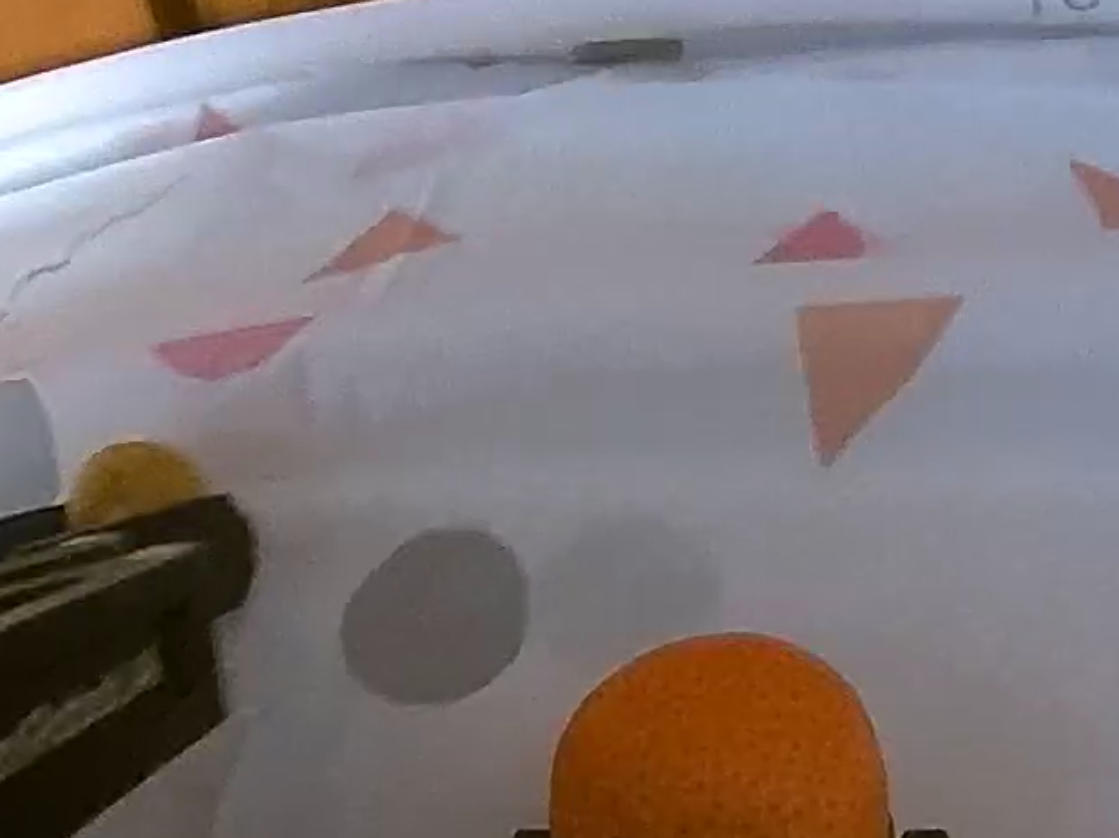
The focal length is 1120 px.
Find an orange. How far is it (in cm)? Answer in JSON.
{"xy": [716, 782], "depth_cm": 10.0}
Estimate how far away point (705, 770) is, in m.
0.101
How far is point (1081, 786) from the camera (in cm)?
14.0
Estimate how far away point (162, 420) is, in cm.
17.5
